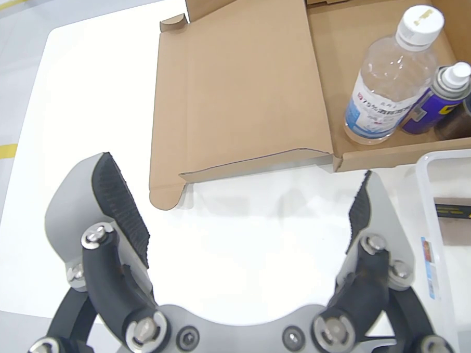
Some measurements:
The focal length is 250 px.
Operator: If this photo were cut into a left photo and a right photo, which one, left or right, would the bottle @ (x=400, y=64) mostly be missing from?
Robot: left
Operator: From which side should air be blown at the bottle @ (x=400, y=64) to move it toward the photo's middle, right or left?
Robot: right
